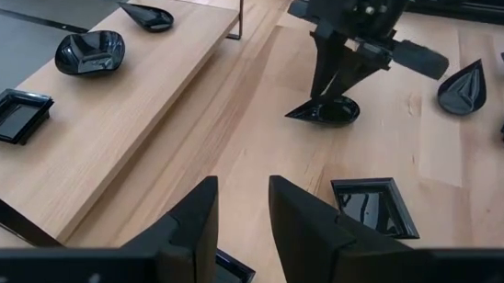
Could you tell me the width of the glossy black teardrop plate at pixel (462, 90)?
0.065 meters
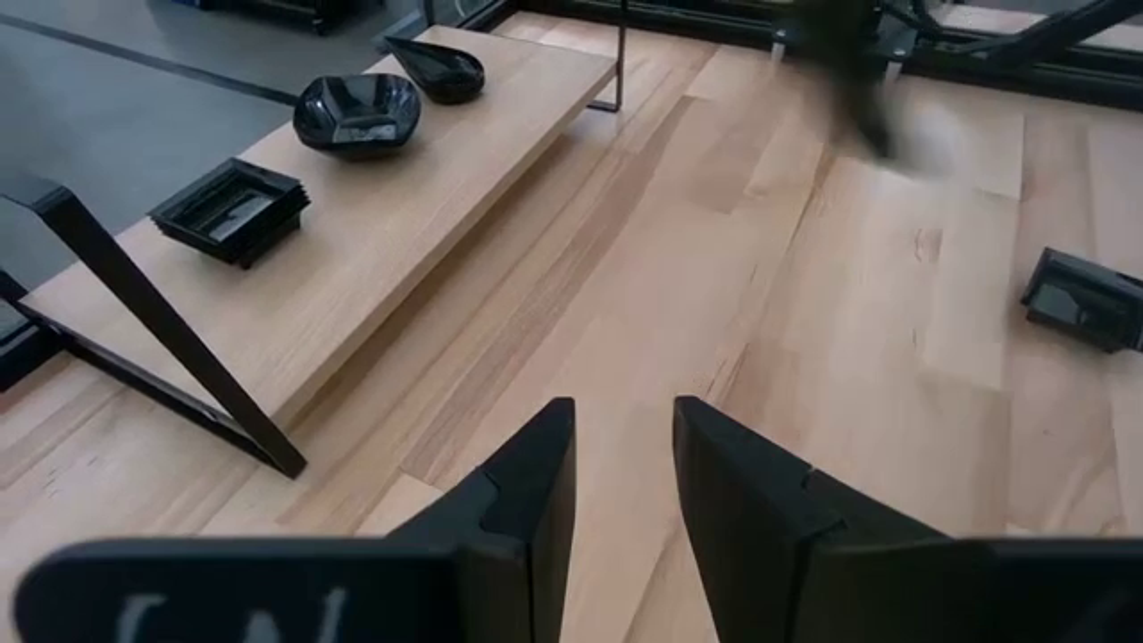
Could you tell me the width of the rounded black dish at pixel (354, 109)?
0.086 meters
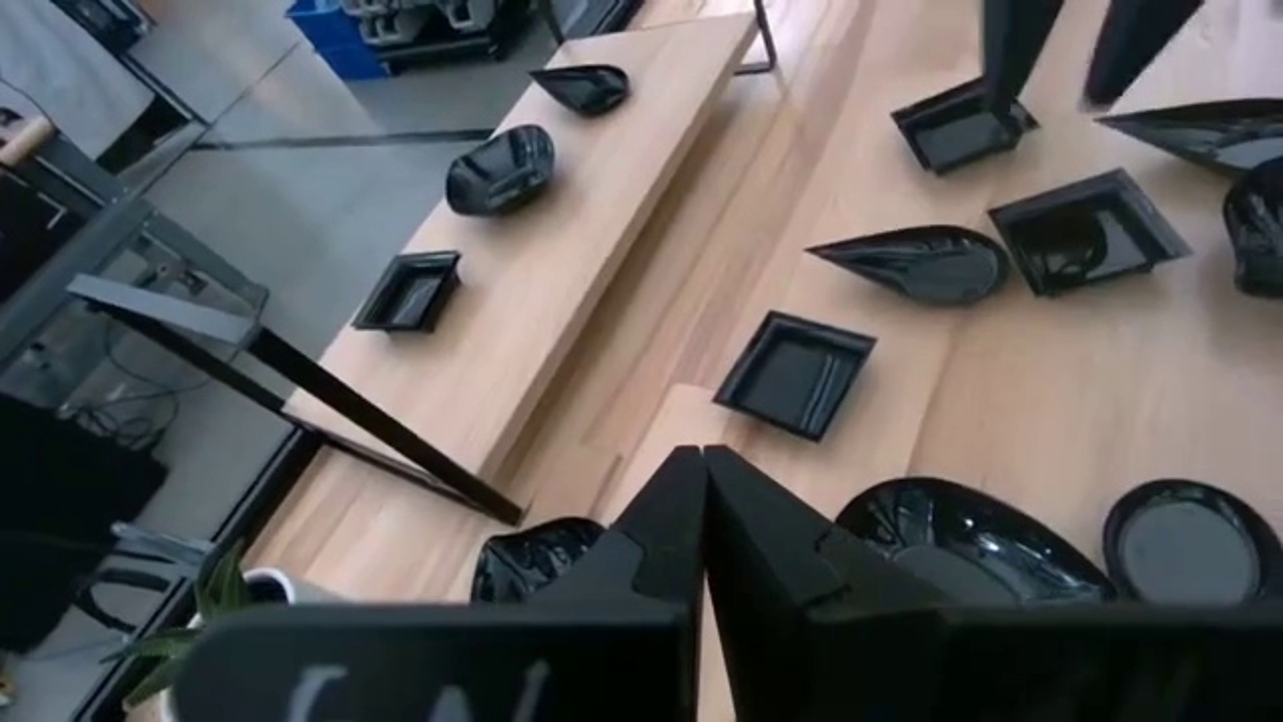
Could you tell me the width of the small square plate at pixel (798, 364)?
0.058 meters
